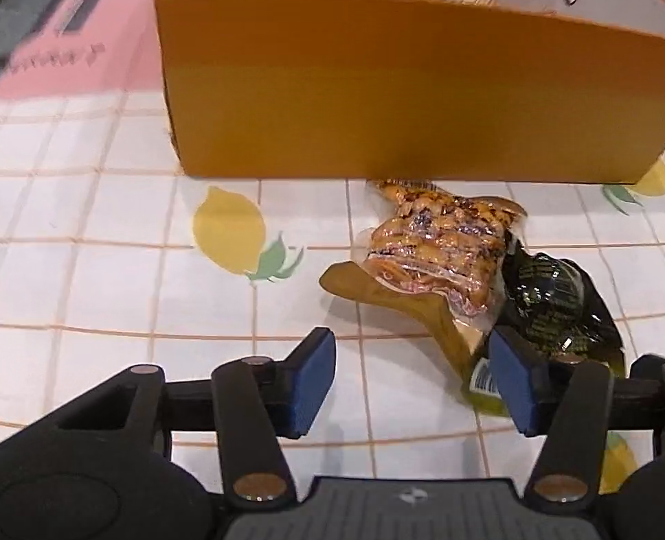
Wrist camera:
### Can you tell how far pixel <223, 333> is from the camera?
It's about 230 mm away.

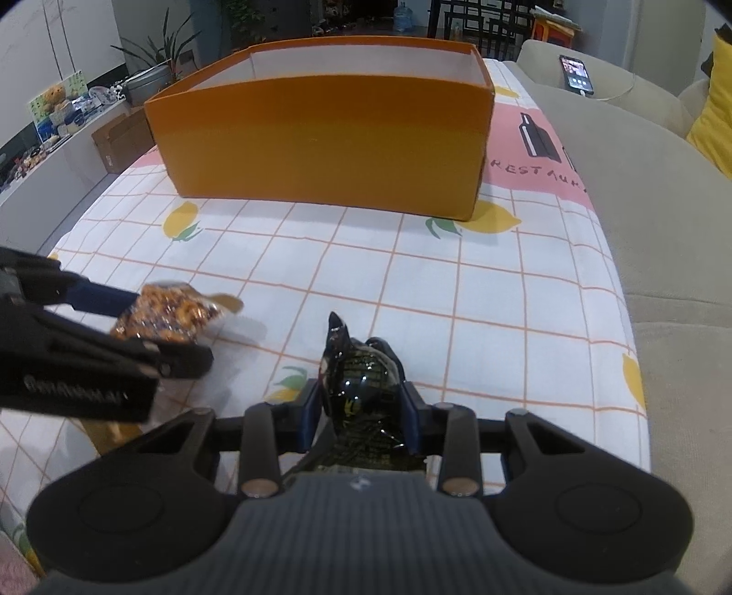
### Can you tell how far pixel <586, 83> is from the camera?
It's about 584 mm away.

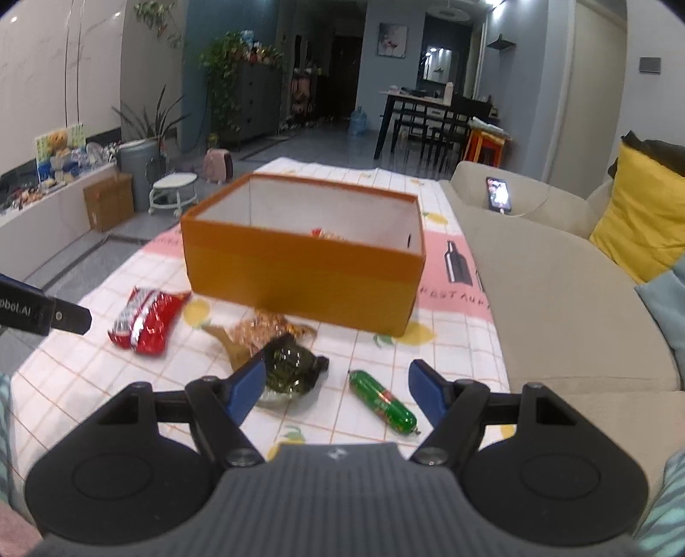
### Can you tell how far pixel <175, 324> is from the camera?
It's about 362 mm away.

